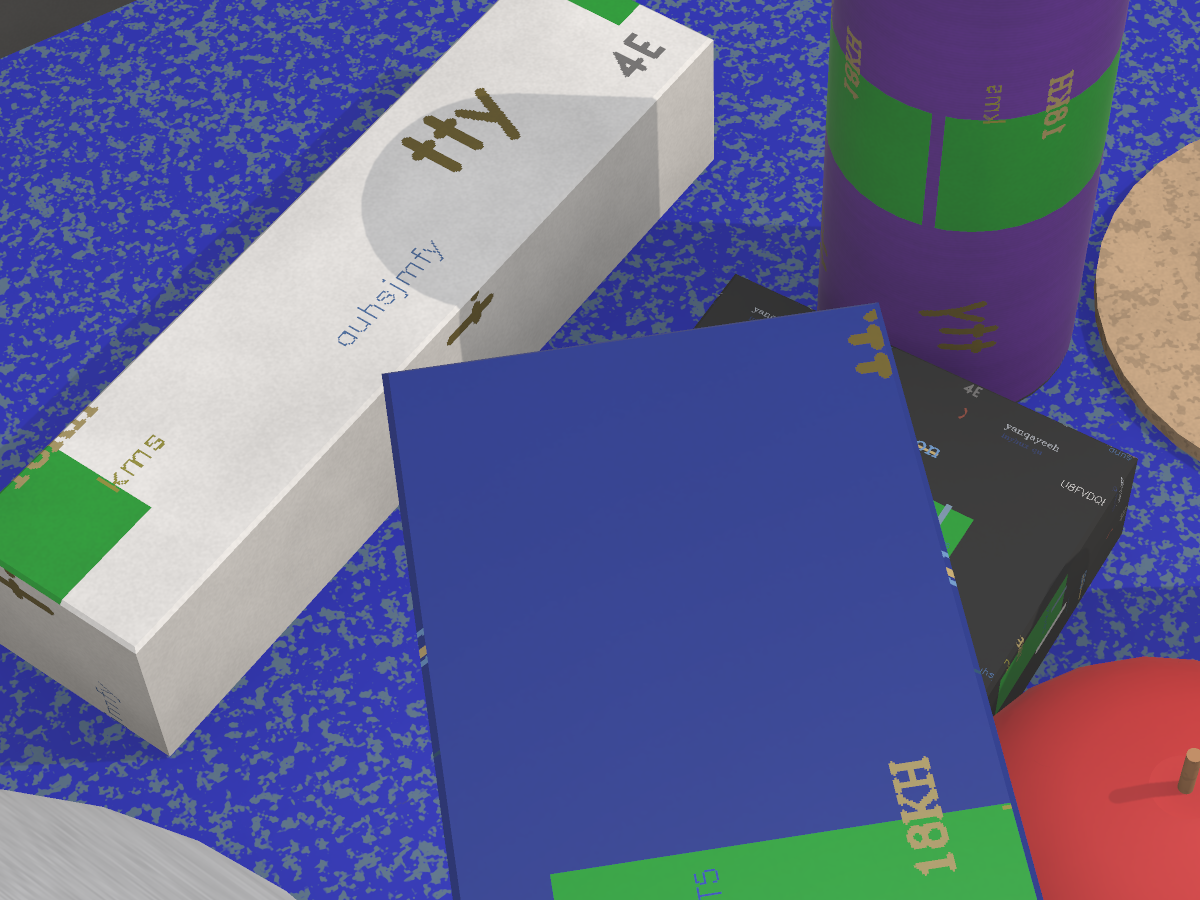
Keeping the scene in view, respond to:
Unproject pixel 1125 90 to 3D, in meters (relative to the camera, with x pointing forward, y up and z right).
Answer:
(0.610, 0.080, 0.117)

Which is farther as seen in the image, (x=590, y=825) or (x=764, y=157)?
(x=764, y=157)

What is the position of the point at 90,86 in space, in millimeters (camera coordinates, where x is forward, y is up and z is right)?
(622, 83, -116)

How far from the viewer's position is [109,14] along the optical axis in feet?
2.083

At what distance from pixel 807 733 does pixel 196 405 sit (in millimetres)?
256

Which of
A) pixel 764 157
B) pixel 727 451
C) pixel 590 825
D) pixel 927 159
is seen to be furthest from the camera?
pixel 764 157

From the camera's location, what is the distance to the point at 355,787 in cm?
51.3

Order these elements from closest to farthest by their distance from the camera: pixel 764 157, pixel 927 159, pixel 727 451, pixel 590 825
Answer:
pixel 590 825
pixel 727 451
pixel 927 159
pixel 764 157

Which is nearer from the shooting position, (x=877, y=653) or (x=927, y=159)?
(x=877, y=653)

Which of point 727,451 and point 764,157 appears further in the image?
point 764,157

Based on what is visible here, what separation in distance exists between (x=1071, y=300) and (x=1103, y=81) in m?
0.065

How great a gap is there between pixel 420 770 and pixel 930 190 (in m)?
0.144

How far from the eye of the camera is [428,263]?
53.7 centimetres

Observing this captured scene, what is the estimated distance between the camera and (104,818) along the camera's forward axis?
1.622ft

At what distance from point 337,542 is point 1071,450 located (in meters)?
0.143

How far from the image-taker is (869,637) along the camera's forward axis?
291 mm

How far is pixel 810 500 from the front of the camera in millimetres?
302

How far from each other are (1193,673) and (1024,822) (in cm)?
4.0

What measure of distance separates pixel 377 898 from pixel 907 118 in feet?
0.562

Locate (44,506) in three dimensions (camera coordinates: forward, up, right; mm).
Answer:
(506, -10, -103)

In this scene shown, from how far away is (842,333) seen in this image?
0.316m

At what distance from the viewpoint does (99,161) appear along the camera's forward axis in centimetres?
60.8

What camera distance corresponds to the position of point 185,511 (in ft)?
1.655
